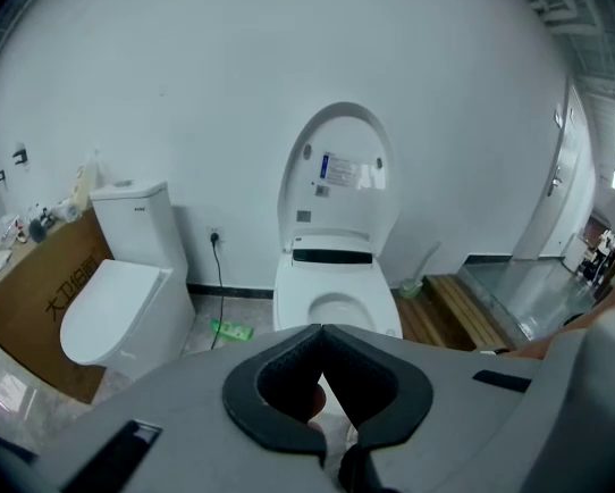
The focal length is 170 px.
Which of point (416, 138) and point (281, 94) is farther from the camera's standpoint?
point (416, 138)

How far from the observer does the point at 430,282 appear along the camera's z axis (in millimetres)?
984

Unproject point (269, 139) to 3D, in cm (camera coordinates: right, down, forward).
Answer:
(-14.0, -38.9, 55.3)

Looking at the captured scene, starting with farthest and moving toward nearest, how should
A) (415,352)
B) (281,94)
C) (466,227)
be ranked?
(466,227), (281,94), (415,352)

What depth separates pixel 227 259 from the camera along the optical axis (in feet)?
2.73

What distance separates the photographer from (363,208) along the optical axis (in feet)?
2.00

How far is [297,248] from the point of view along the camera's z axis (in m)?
0.60

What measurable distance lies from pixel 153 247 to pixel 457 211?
58.11 inches

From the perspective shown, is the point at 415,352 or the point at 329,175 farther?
the point at 329,175

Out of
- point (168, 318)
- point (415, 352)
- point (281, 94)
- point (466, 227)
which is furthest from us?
point (466, 227)

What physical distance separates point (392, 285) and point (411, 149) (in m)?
0.81

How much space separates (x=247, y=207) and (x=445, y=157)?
93.5 centimetres

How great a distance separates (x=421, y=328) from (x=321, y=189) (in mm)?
940

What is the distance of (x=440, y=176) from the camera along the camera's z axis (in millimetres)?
662

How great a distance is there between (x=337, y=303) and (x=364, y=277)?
0.548 ft

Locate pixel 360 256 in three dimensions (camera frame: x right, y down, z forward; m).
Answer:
(0.194, 0.036, 0.612)

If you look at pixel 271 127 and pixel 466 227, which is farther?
pixel 466 227

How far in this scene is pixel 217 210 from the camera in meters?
0.69

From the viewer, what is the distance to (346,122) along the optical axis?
1.628ft

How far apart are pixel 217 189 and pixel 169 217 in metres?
0.22

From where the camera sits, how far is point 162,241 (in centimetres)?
53.6

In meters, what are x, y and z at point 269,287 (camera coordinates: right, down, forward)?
(-0.217, 0.237, 0.956)

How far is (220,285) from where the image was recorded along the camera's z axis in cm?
91.0
